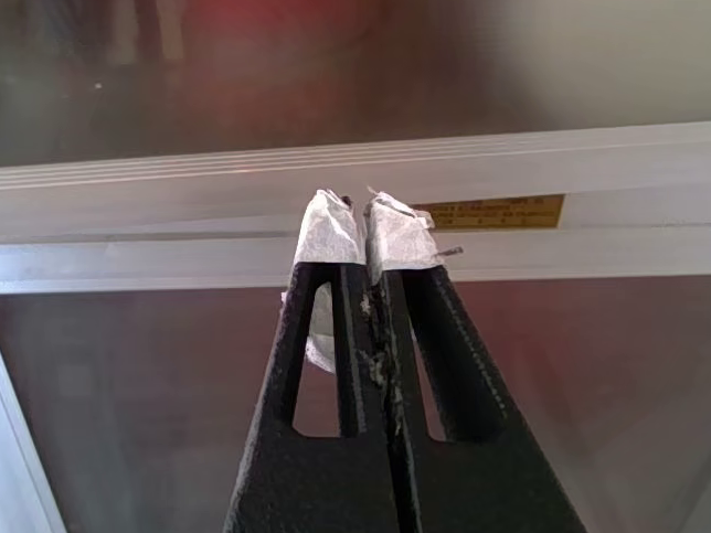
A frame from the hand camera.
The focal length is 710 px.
Prompt: The spot at pixel (78, 359) vs the spot at pixel (176, 472), which is nearer the lens?
A) the spot at pixel (176, 472)
B) the spot at pixel (78, 359)
Response: B

Prompt: Depth estimate for the spot at pixel (580, 377), please.
A) 9.7 centimetres
B) 45.5 centimetres
C) 21.0 centimetres
D) 98.4 centimetres
Response: B

Prompt: Depth reading at the spot at pixel (346, 54)?
A) 32.6 centimetres
B) 16.8 centimetres
Response: A

Prompt: Please report the distance between the lens and the spot at pixel (306, 53).
A) 59.6 centimetres
B) 109.4 centimetres
C) 200.8 centimetres
D) 32.4 centimetres
Response: D

Prompt: How far does the spot at pixel (664, 496) lie from the point of view of this shot?
A) 16.7 centimetres
B) 37.2 centimetres
C) 55.4 centimetres
D) 24.9 centimetres
Response: C

